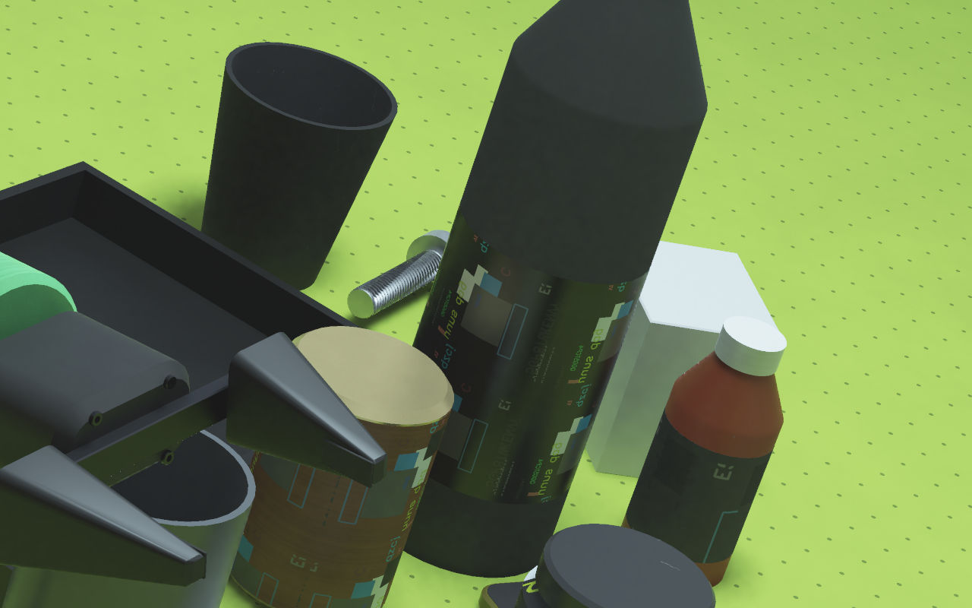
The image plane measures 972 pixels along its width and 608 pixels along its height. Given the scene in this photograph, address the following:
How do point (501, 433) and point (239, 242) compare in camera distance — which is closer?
point (501, 433)

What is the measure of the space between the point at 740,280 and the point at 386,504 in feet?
1.016

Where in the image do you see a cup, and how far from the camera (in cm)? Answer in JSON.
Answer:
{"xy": [291, 154], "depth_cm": 181.7}

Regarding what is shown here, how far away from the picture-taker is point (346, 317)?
186.5cm

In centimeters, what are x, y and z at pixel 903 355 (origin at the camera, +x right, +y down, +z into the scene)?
(22.3, 2.7, 201.5)

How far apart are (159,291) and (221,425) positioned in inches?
4.65

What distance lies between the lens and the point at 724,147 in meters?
2.183

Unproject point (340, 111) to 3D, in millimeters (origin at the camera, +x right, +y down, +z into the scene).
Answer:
(-73, -96, 1886)

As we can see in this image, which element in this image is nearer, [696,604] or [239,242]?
[696,604]

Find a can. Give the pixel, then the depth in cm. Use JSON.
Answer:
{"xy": [337, 517], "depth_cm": 158.4}

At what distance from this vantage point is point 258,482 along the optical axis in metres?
1.600

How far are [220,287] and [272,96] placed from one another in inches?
4.52

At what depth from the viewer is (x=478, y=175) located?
1630 mm

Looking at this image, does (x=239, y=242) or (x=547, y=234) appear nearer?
(x=547, y=234)

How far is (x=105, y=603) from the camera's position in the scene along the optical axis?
1446 mm

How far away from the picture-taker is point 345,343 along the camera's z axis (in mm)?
1605

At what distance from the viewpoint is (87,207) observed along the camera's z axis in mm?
1857

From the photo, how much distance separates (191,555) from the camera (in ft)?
3.756

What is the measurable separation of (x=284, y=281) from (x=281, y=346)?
624 mm
